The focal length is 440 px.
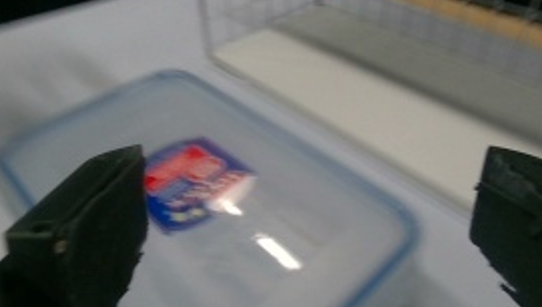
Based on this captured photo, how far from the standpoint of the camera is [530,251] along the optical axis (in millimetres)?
77

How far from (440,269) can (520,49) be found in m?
0.279

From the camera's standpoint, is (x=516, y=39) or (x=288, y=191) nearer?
(x=288, y=191)

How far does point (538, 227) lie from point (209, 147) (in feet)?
0.530

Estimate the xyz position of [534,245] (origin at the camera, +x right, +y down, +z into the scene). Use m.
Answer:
(0.046, 0.016, 0.076)

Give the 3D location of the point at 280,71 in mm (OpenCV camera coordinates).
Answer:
(8, -71, 378)

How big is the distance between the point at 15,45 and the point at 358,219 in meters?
0.428

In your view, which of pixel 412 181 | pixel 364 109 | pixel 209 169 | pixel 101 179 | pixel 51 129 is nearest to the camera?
pixel 101 179

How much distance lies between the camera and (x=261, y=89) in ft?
1.216

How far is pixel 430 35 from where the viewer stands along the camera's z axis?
429 millimetres

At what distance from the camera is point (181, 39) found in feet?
1.487

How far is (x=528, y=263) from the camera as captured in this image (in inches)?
3.07

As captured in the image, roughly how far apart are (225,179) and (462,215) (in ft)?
0.508

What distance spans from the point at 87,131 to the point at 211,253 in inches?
4.25

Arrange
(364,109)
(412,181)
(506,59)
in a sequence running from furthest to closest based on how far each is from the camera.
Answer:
1. (506,59)
2. (364,109)
3. (412,181)

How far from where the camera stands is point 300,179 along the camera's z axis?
0.657 feet

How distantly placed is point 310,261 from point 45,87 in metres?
0.325

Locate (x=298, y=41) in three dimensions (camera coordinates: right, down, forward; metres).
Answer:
(0.026, -0.108, 0.419)

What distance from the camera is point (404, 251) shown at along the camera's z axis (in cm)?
17.2

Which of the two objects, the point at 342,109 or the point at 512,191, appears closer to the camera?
the point at 512,191

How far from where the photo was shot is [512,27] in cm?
44.9

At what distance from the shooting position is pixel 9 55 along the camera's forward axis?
0.433 m

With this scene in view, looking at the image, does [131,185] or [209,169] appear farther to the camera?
[209,169]
